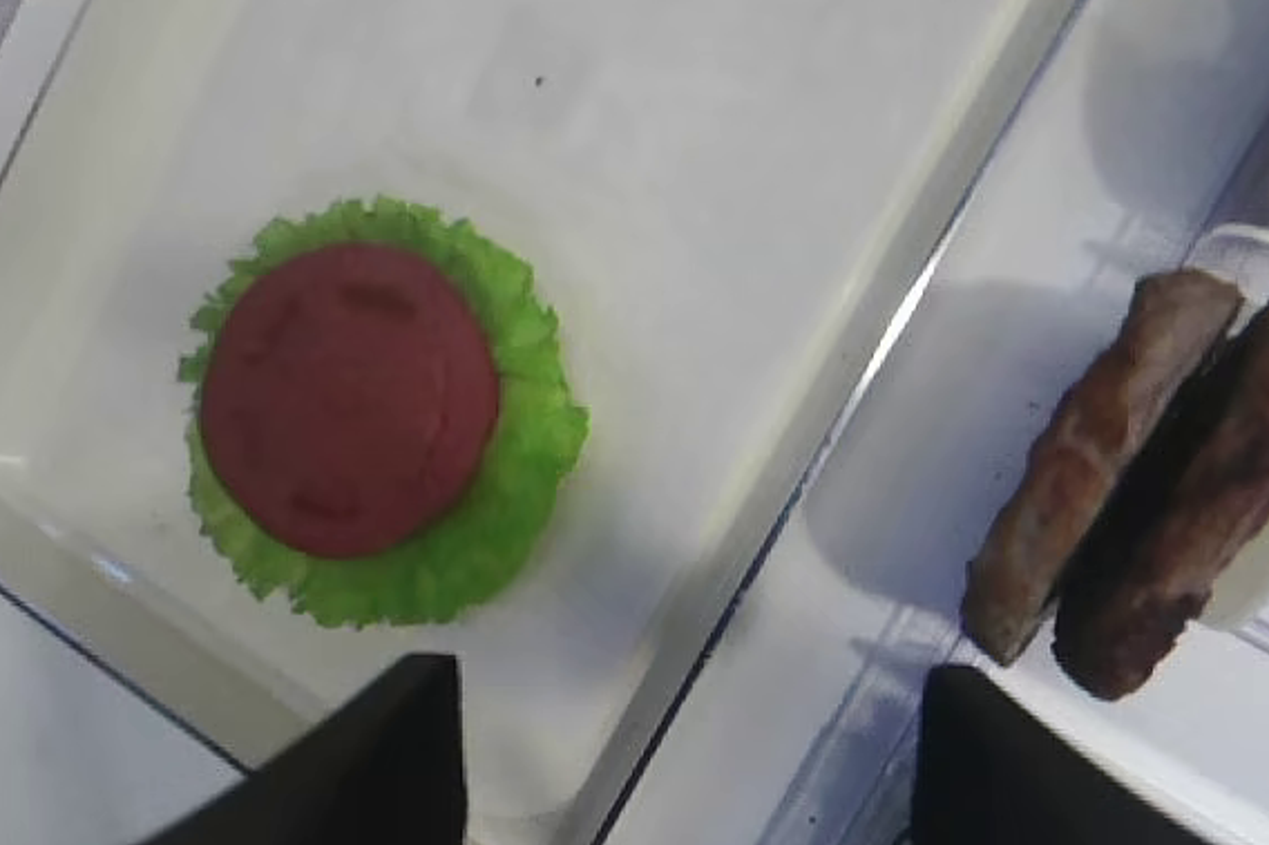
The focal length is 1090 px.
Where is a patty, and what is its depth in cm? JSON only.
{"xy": [349, 407], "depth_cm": 29.2}
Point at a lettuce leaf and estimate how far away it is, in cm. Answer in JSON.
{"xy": [472, 553], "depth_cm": 29.2}
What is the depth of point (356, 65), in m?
0.324
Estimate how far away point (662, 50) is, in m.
0.304
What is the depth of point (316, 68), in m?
0.327
